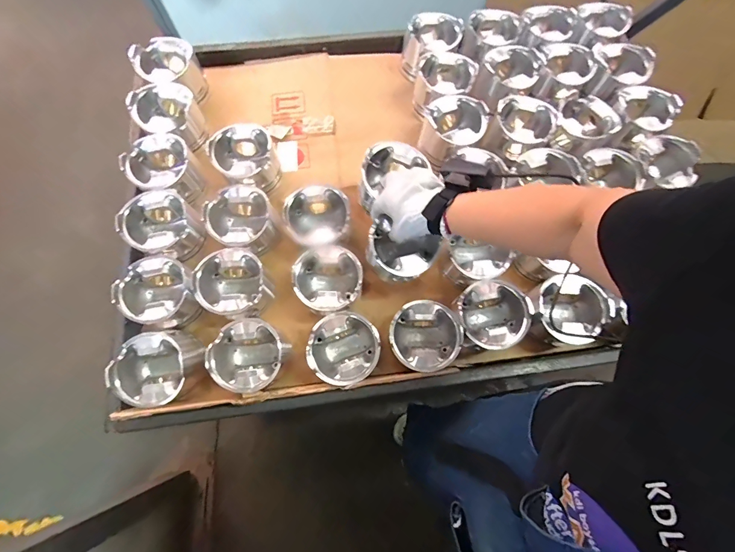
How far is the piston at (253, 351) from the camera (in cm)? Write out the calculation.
Opposite edges: (271, 325), (222, 388)
Actual size ≈ 13.1 cm
Size in pixels = √((271 − 222)² + (388 − 325)²) = 80 px
Focal length ≈ 360 px
Distance from the camera = focal length × actual size / size in pixels = 360 × 13.1 / 80 = 59.0 cm
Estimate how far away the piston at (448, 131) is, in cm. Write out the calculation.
Opposite edges: (416, 147), (483, 103)
Actual size ≈ 15.6 cm
Size in pixels = √((483 − 416)² + (147 − 103)²) = 80 px
Distance from the camera = focal length × actual size / size in pixels = 360 × 15.6 / 80 = 70.2 cm
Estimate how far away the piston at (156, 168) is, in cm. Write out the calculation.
Opposite edges: (120, 169), (199, 169)
Actual size ≈ 14.8 cm
Size in pixels = 199 − 120 = 79 px
Distance from the camera = focal length × actual size / size in pixels = 360 × 14.8 / 79 = 67.4 cm
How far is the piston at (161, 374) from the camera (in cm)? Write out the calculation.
Opposite edges: (104, 373), (203, 373)
Actual size ≈ 16.1 cm
Size in pixels = 203 − 104 = 99 px
Distance from the camera = focal length × actual size / size in pixels = 360 × 16.1 / 99 = 58.5 cm
